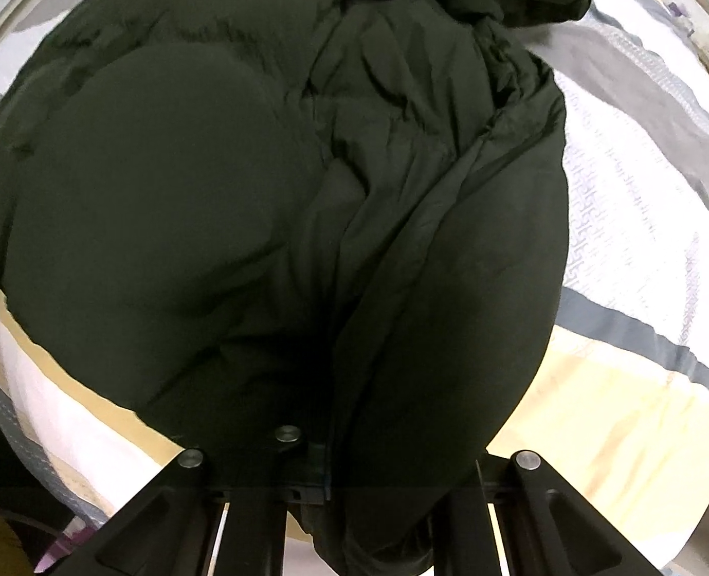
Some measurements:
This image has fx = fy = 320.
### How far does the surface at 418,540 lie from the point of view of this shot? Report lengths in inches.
Depth: 2.3 inches.

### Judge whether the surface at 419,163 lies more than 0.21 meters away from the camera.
No.

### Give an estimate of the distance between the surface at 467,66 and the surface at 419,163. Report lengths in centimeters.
6.7 centimeters or so.

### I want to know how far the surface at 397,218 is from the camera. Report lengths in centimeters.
It's about 11.3 centimeters away.

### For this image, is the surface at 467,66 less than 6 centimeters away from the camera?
No.

